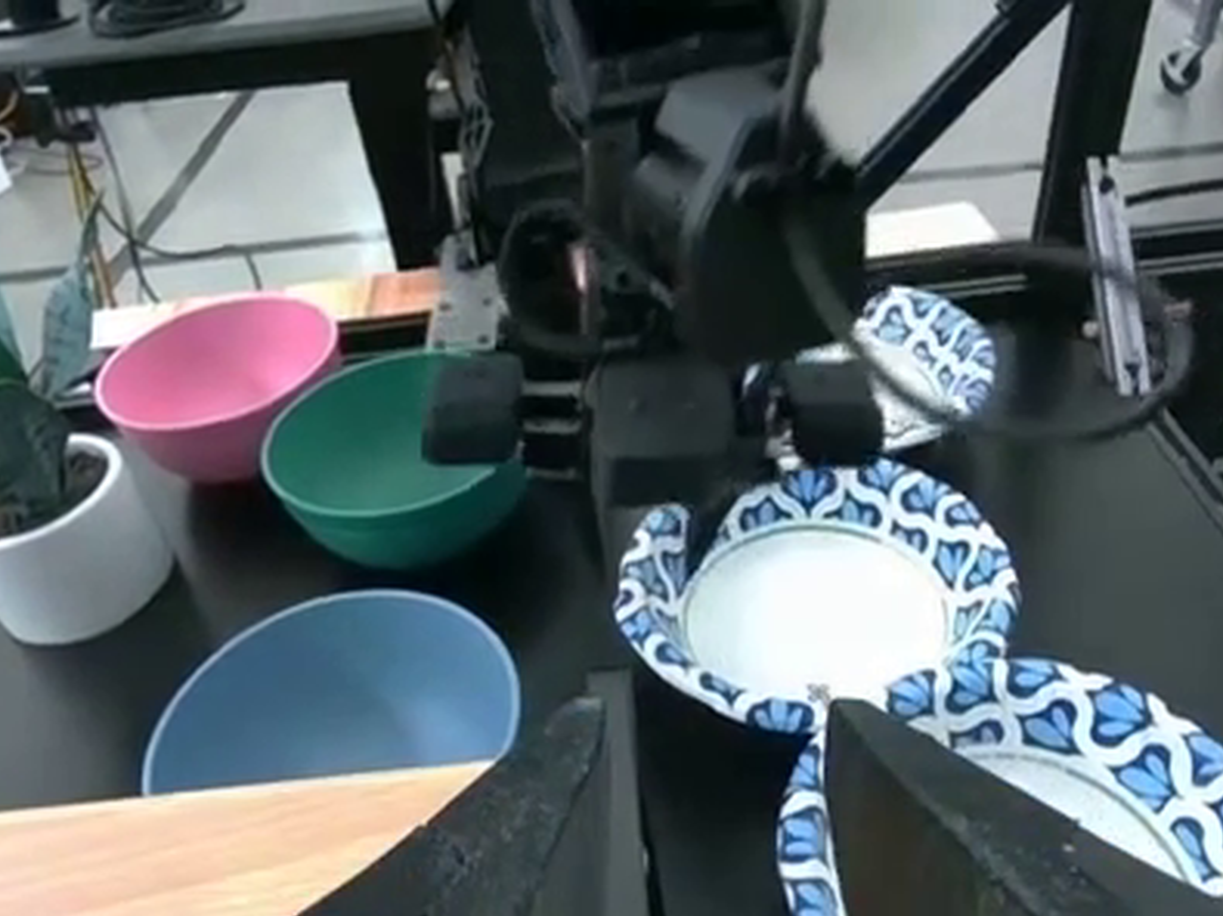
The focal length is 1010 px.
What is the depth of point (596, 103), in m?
0.31
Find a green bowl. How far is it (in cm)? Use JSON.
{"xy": [348, 431], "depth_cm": 58.9}
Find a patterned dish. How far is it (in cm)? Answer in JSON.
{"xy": [849, 589], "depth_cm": 51.1}
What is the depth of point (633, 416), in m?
0.35
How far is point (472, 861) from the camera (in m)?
0.07
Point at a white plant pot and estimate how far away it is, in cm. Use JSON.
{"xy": [66, 577], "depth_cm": 52.8}
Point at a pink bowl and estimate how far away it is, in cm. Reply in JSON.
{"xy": [196, 385], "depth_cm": 65.9}
